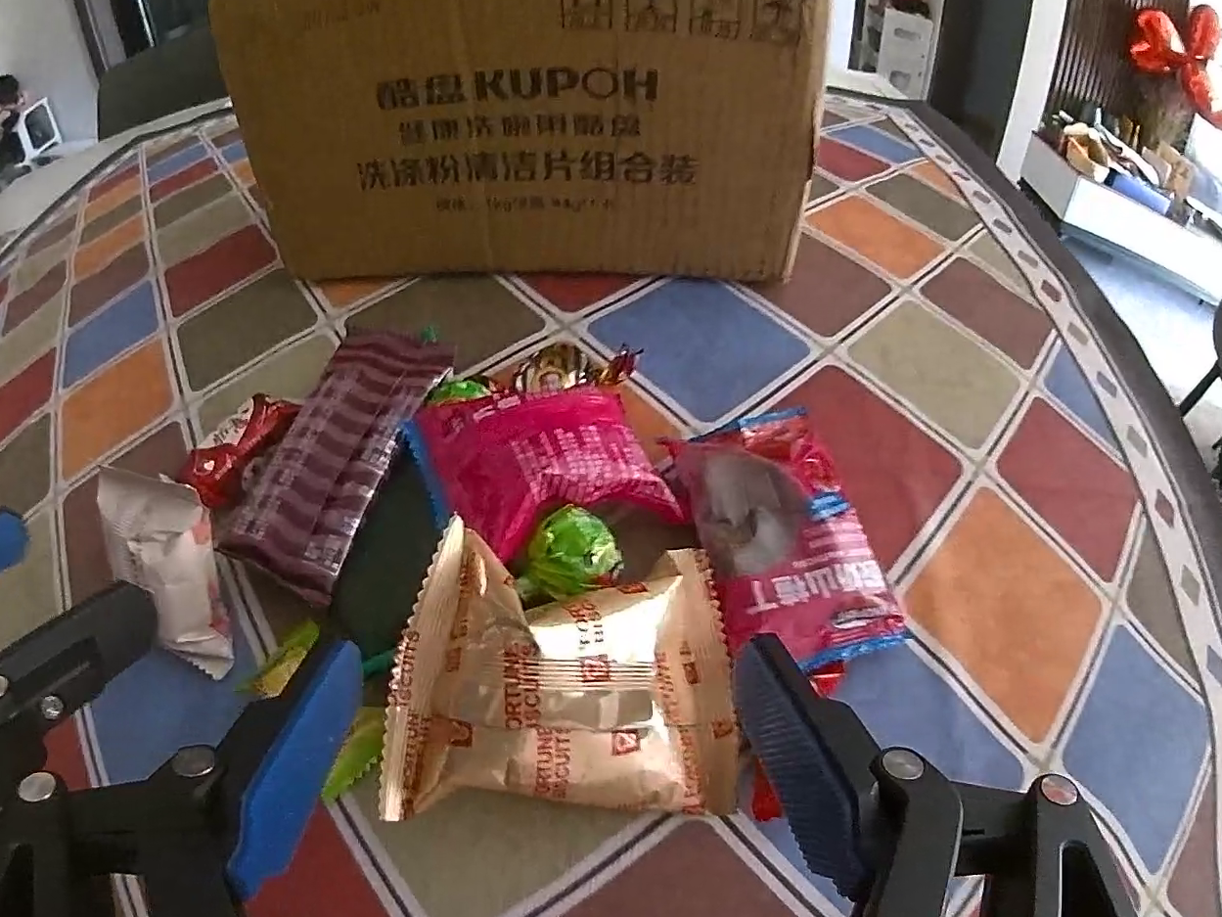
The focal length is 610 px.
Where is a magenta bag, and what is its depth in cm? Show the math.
Location: (497, 459)
Endpoints: (429, 494), (639, 445)
Span in pixels = √((639 − 429)² + (494 − 445)²) = 216 px
Physical span ≈ 5.8 cm
Distance from the camera = focal length × physical span / span in pixels = 610 × 5.8 / 216 = 16.4 cm
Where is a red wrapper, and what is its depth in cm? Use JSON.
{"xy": [214, 468], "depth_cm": 17.7}
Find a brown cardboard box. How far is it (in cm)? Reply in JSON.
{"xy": [514, 97], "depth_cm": 18.4}
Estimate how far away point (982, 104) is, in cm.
193.7
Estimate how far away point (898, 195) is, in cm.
30.2
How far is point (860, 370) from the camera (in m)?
0.209
